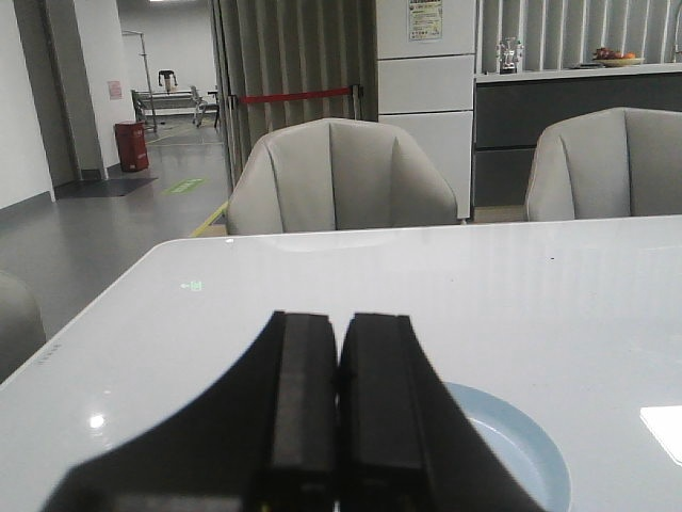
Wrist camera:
Distance of pixel x=583, y=257 from the lens?
28.8 inches.

What's the distance between pixel x=188, y=383 and pixel x=549, y=257?
20.2 inches.

In this image, which is closer: pixel x=364, y=182 or pixel x=581, y=467?
Pixel x=581, y=467.

For the log: distance between pixel x=461, y=297 and pixel x=583, y=257?
8.7 inches.

Is pixel x=188, y=383 in front of pixel x=461, y=297, as seen from the camera? Answer yes or no.
Yes.

Assess if pixel x=126, y=389 is at a larger distance from the camera than pixel x=549, y=257. Answer yes or no.
No.

